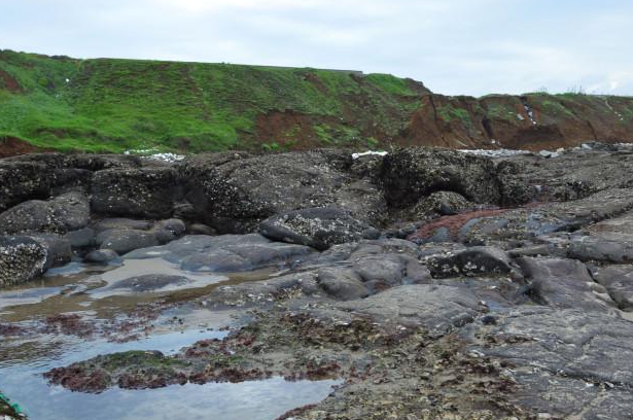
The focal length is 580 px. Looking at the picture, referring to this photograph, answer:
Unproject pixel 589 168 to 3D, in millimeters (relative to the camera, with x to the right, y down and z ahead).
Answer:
(10305, -1581, 21408)

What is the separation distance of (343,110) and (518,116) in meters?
19.6

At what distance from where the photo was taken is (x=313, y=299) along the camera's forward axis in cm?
974

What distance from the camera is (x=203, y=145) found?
47765 mm

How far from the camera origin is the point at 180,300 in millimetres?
10531

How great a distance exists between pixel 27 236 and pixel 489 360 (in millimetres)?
11835

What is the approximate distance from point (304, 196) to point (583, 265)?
9.82m

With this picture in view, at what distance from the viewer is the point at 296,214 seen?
16.0m

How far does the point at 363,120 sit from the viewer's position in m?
63.5

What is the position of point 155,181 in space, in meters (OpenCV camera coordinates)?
(-5.23, -0.92, 19.36)

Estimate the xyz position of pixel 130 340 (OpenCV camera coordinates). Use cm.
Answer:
(-267, 187, 845)

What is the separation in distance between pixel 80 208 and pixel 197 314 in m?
9.57

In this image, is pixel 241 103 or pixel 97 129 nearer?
pixel 97 129

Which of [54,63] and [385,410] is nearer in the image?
[385,410]

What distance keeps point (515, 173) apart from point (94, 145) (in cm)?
2995

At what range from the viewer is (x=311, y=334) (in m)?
7.98

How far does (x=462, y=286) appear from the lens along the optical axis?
9.80m

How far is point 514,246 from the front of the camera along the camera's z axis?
12.8m

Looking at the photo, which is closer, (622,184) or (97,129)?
(622,184)

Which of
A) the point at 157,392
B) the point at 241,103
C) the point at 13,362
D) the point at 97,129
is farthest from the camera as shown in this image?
the point at 241,103

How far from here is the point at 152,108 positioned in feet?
184

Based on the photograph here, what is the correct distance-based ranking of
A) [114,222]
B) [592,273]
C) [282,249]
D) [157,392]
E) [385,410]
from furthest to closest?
[114,222] → [282,249] → [592,273] → [157,392] → [385,410]

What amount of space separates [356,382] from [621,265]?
6.84 meters
